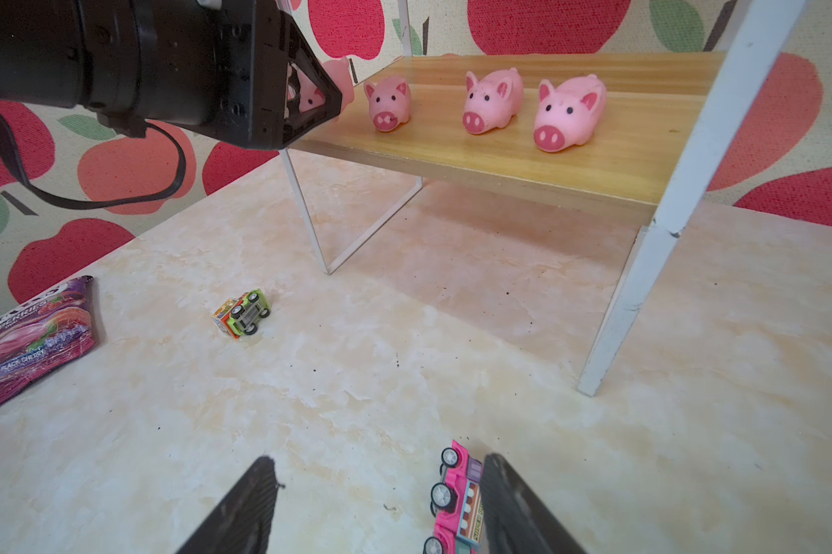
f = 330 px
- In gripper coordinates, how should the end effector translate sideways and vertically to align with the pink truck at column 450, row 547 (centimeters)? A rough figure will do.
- You'd move 4 centimeters right and 12 centimeters down.
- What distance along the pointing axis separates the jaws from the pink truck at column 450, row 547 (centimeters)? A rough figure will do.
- It's 4 centimeters.
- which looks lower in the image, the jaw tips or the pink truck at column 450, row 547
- The pink truck at column 450, row 547 is lower in the image.
